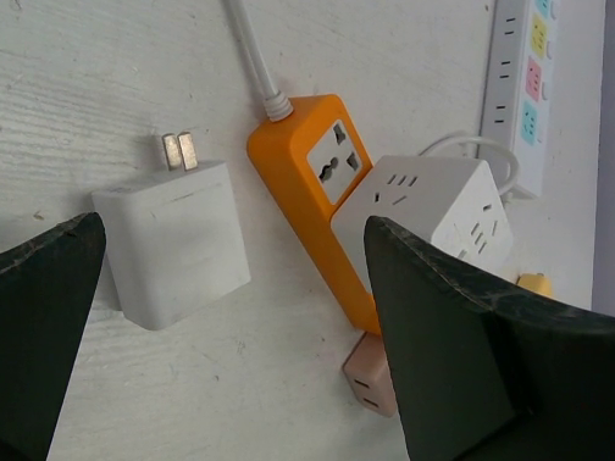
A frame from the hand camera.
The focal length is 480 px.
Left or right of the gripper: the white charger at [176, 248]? left
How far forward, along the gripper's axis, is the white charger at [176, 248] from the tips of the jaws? 15 mm
